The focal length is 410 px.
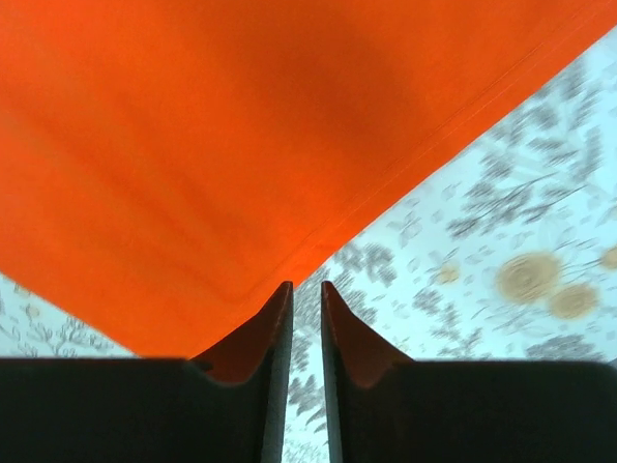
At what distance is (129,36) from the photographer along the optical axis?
0.18 metres

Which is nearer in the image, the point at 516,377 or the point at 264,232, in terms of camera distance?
the point at 516,377

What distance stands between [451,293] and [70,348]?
0.26 metres

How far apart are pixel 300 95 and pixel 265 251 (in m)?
0.09

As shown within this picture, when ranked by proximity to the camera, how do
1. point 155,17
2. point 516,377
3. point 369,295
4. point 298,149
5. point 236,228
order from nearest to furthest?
point 516,377, point 155,17, point 298,149, point 236,228, point 369,295

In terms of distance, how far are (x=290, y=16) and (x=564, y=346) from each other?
0.28m

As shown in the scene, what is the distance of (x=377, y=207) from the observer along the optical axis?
0.23 metres

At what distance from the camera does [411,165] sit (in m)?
0.21

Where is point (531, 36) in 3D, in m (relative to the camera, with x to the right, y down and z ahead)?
(0.102, -0.089, 0.185)

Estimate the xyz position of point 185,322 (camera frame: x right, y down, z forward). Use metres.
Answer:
(-0.081, 0.060, 0.267)

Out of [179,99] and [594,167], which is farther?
[594,167]

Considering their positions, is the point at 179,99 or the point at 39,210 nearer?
the point at 179,99

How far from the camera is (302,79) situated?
193 mm

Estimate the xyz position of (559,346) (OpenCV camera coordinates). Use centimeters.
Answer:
(17.8, 8.1, 28.3)

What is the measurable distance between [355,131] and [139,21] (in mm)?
110

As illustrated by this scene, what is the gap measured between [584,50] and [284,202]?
0.16 metres

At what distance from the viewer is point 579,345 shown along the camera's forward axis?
28.3 centimetres

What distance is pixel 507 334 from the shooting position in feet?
0.91

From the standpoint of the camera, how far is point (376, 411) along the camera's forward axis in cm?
4.5

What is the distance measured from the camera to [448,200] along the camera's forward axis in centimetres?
22.7

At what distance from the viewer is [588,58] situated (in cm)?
19.2

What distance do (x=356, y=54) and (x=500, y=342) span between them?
215 millimetres

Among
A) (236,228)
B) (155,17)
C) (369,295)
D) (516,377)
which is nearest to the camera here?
(516,377)
